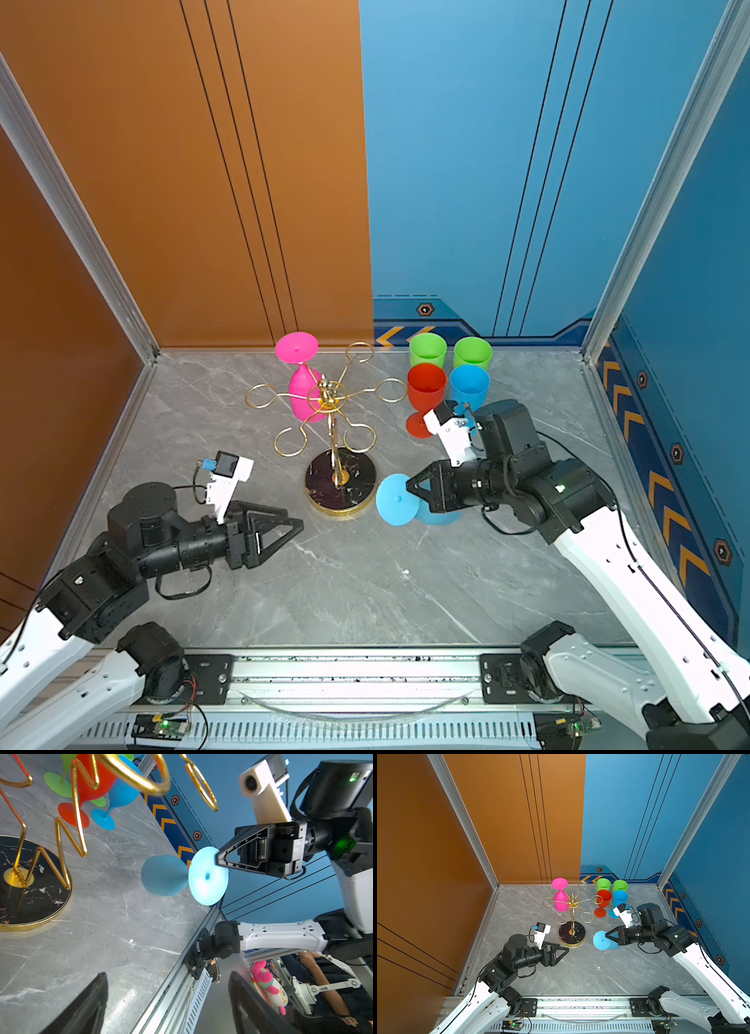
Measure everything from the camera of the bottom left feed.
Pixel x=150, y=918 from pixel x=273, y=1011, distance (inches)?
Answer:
15.5 inches
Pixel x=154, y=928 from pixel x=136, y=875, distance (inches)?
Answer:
6.5 inches
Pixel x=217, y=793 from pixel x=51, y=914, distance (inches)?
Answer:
28.3 inches
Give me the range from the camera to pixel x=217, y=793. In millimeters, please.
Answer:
686 millimeters
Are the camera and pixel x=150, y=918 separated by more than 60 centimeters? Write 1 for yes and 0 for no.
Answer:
0
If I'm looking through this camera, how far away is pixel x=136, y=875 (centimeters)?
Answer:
47.2 centimeters
